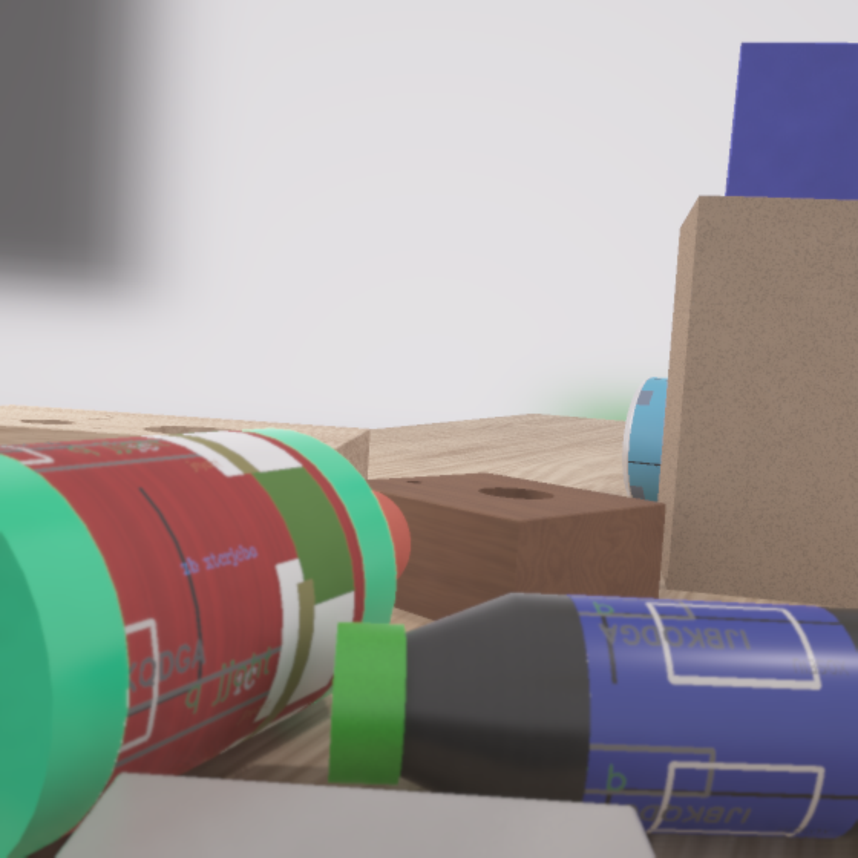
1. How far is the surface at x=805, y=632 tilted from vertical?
~65°
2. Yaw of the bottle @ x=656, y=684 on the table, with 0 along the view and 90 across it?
~86°
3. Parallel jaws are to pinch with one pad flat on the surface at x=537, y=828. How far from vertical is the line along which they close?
~0°
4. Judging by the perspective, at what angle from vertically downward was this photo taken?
~86°
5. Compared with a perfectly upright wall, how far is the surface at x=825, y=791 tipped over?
~14°
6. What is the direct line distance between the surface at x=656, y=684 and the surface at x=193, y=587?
~83 millimetres
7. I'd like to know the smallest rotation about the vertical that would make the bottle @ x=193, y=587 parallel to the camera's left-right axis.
~64°
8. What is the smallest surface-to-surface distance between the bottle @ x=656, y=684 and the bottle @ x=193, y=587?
~4 millimetres
